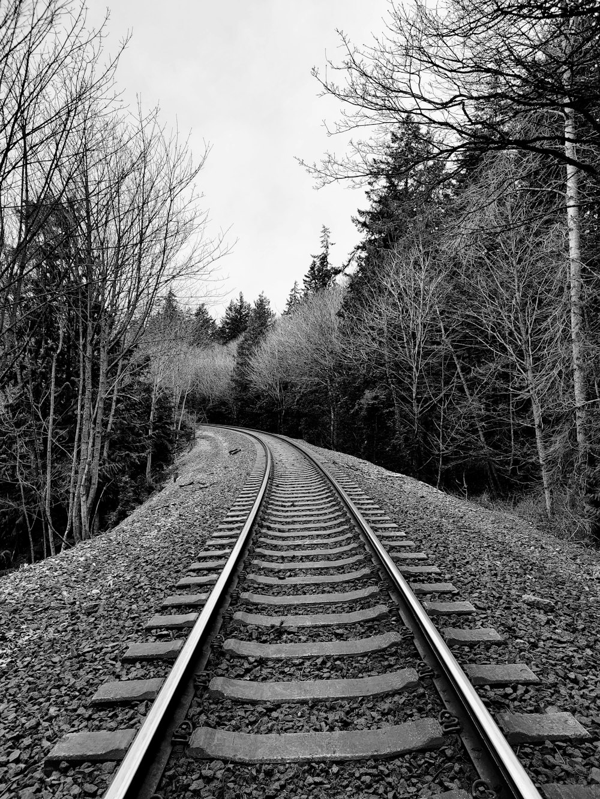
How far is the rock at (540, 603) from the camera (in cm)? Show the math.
Edge pixels: (522, 598), (554, 607)
Physical size ≈ 30.1 cm
Apparent size = √((554 - 522)² + (607 - 598)²) = 33 px
Focal length ≈ 390 px
Distance from the camera = focal length × physical size / apparent size = 390 × 30.1 / 33 = 355.7 cm
